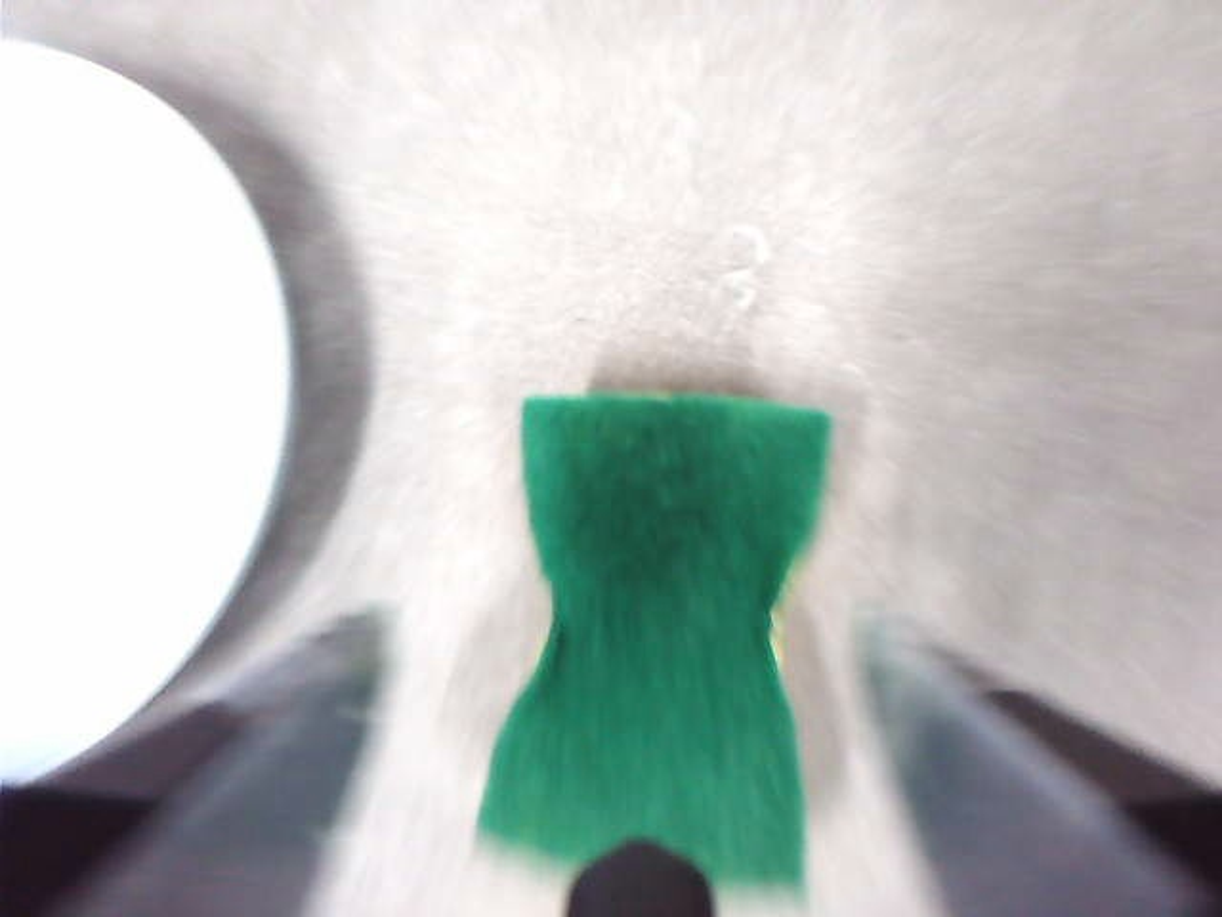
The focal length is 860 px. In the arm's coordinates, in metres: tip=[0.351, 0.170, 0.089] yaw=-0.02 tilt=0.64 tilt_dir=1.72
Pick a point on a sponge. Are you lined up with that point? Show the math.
Sponge: pixel (667, 640)
Spot straight below the gripper: (649, 637)
Gap right in the picture ≈ 0.004 m
Gap up in the picture ≈ 0.000 m
Picture right, in the arm's axes = (cos(yaw), sin(yaw)) = (cos(-0.02), sin(-0.02)) = (1.000, -0.020)
Picture up, in the arm's axes = (-sin(yaw), cos(yaw)) = (0.020, 1.000)
Move = gap right · picture right + gap up · picture up = 0.004 · (1.000, -0.020) + 0.000 · (0.020, 1.000) = (0.004, 0.000) m
New position = tip + move = (0.351, 0.170) + (0.004, 0.000) = (0.355, 0.170) m
Distance to move = √(0.004² + 0.000²) = 0.004 m
Lined up (within 0.02 m)? 0.004 < 0.02, so yes
